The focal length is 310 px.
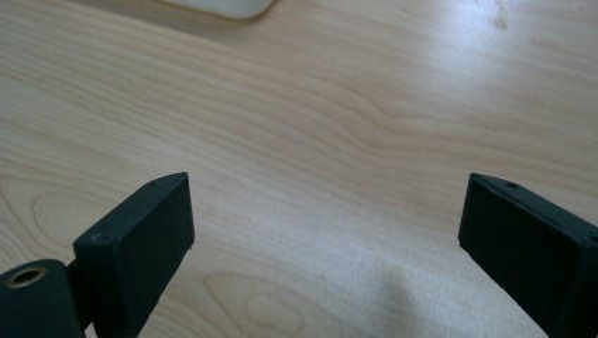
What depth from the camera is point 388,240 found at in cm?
13.6

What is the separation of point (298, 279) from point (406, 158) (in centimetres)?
8.3

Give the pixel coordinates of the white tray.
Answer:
(226, 6)

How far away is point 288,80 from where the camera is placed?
0.628 feet

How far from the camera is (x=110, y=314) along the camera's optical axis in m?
0.062

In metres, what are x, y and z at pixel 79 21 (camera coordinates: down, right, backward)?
(-0.112, -0.167, -0.232)

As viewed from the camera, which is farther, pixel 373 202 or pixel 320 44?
pixel 320 44

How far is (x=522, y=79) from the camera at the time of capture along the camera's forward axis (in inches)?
7.44

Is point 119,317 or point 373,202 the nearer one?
point 119,317

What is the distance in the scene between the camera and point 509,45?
0.678 feet

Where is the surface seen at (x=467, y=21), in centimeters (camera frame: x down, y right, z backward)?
(-10.8, 12.4, -22.2)

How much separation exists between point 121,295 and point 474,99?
0.196 meters

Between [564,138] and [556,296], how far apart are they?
13.9 centimetres

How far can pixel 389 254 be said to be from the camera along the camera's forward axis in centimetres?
13.3

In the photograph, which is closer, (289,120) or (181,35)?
(289,120)

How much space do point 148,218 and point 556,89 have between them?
23.0cm

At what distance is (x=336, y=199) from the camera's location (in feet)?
0.483

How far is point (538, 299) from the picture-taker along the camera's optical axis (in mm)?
70
